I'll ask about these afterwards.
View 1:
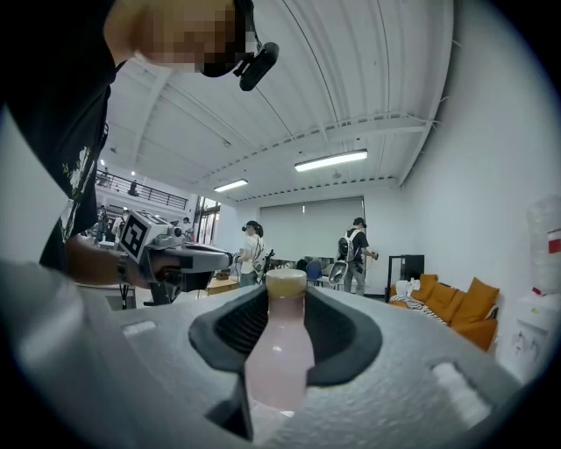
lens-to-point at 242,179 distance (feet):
10.1
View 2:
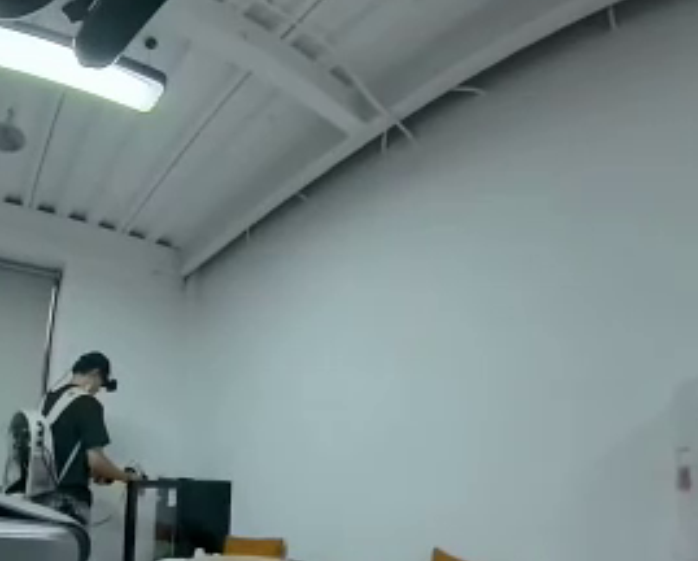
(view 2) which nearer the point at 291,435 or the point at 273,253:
point at 291,435
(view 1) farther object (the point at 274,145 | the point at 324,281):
point at 324,281
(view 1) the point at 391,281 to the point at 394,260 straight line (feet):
1.4
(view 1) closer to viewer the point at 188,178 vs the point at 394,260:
point at 394,260
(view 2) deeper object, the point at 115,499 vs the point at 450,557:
point at 115,499
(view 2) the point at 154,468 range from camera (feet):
8.4
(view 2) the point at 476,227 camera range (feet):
6.0
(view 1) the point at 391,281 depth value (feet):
6.6
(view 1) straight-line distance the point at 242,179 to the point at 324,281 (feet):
11.3
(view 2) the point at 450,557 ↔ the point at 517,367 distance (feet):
2.5
